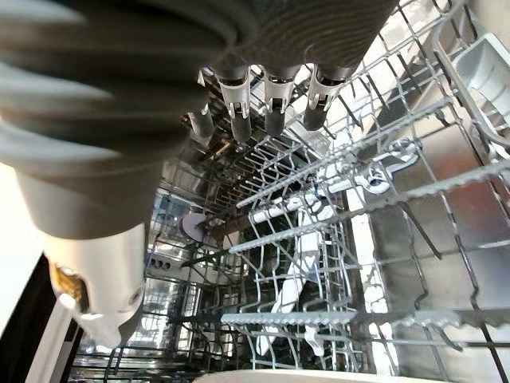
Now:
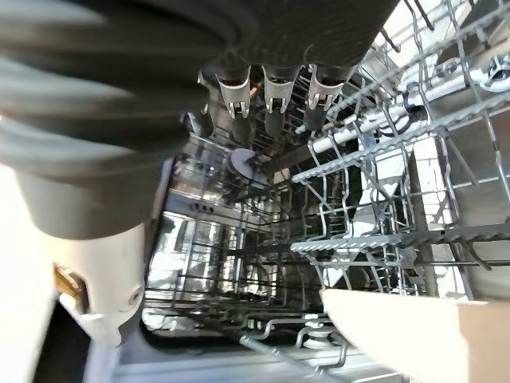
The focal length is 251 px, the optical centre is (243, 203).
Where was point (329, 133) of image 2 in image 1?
[264, 208]
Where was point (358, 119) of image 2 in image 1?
[284, 200]
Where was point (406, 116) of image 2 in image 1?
[319, 201]
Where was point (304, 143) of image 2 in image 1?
[246, 214]
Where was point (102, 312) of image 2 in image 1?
on the gripper
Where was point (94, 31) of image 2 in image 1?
on the gripper
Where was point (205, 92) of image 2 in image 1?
on the gripper
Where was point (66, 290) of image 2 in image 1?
on the gripper
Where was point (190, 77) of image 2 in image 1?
on the gripper
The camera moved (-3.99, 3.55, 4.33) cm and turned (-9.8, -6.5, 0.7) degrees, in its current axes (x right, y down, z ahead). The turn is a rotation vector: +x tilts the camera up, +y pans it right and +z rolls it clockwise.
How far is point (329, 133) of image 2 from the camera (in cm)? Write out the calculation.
In image 1: (264, 208)
Lens distortion: small
Without the rotation = (264, 208) rotated by (9.8, 6.5, -0.7) degrees = (293, 164)
Parallax in x = 293 − 329 = -36 px
Pixels from centre = 293 − 243 = 50 px
Depth = (focal length × move right − pixels from centre × move ahead) ÷ parallax = (251 × (-3.99) − 50 × 4.33) ÷ (-36) = (-1001.49 − 216.5) ÷ (-36) = -1217.99 ÷ (-36) = 33.8 cm
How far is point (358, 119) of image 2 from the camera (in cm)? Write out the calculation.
In image 1: (284, 200)
Lens distortion: small
Without the rotation = (284, 200) rotated by (9.8, 6.5, -0.7) degrees = (315, 155)
Parallax in x = 315 − 358 = -43 px
Pixels from centre = 315 − 243 = 72 px
Depth = (focal length × move right − pixels from centre × move ahead) ÷ parallax = (251 × (-3.99) − 72 × 4.33) ÷ (-43) = (-1001.49 − 311.76) ÷ (-43) = -1313.25 ÷ (-43) = 30.5 cm
